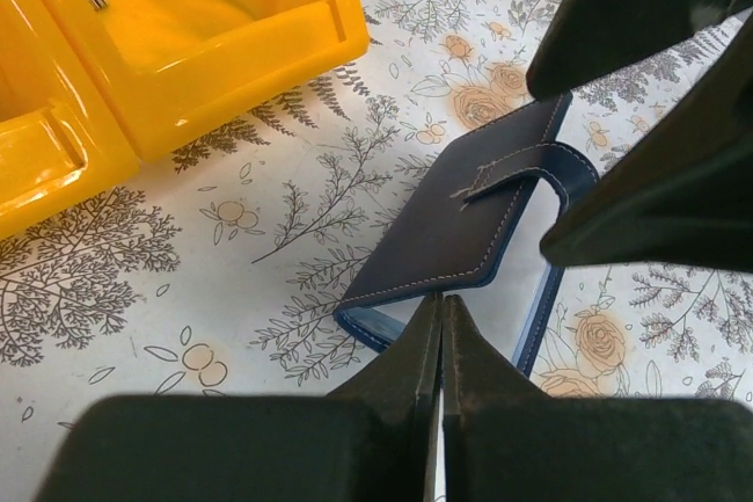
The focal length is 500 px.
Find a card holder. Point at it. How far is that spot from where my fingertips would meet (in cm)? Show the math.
Where the fingertips would meet: at (444, 303), depth ≈ 14.9 cm
Card holder: at (440, 249), depth ≈ 15.8 cm
Forward = object depth - fingertip depth = 15.8 - 14.9 = 0.9 cm
Right of the fingertips ≈ -0.1 cm
Down from the fingertips ≈ -1.6 cm
Total distance = √(forward² + right² + down²) = √(0.9² + (-0.1)² + (-1.6)²) = 1.8 cm
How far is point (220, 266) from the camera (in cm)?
18.8
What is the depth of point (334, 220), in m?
0.216
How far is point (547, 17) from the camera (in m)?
0.372
